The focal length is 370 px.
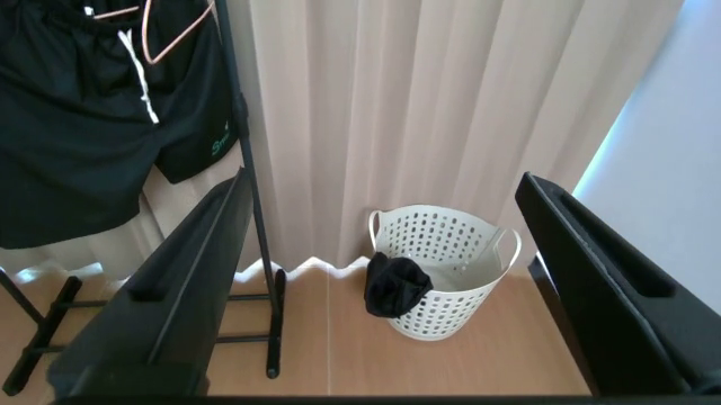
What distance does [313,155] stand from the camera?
116.6 cm

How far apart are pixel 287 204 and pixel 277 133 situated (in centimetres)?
27.0

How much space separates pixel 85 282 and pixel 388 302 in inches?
45.28

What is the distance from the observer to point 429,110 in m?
1.037

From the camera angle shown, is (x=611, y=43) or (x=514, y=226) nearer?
(x=611, y=43)

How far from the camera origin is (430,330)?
1208mm

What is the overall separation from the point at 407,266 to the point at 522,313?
0.605 meters

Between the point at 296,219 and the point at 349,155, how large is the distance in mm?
344

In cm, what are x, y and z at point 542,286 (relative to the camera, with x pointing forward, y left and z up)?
(143.5, -71.9, -33.1)

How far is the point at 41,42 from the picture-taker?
21.97 inches

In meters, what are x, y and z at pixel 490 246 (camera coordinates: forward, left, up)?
(1.241, -0.445, -0.152)

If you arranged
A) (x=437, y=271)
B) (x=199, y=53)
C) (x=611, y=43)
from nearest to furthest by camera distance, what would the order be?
(x=199, y=53) < (x=611, y=43) < (x=437, y=271)

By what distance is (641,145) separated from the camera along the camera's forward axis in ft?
3.280

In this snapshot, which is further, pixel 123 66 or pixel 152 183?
pixel 152 183

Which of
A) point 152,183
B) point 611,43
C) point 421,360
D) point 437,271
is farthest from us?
point 437,271

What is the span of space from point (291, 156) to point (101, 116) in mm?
520

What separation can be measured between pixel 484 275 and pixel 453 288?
19.7cm

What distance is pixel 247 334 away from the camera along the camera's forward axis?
1255 millimetres

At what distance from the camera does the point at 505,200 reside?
1.267 metres

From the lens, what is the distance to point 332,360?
3.965 feet

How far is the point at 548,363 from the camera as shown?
1.243m

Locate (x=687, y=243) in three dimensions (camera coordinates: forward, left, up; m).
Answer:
(0.875, -0.790, -0.101)

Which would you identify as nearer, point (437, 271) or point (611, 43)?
point (611, 43)
